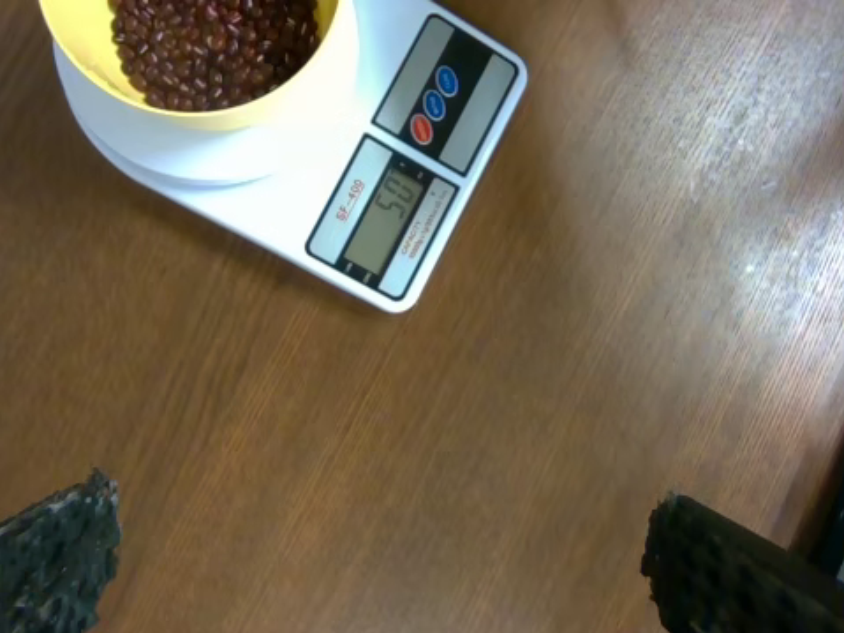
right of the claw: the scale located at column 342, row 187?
No.
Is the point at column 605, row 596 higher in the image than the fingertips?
No.
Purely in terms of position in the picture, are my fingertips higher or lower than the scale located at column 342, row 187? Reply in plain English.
The fingertips are lower in the picture.
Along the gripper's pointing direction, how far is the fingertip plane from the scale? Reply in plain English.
Only counting the approach direction, the scale is forward of the fingertip plane by 21.4 cm.
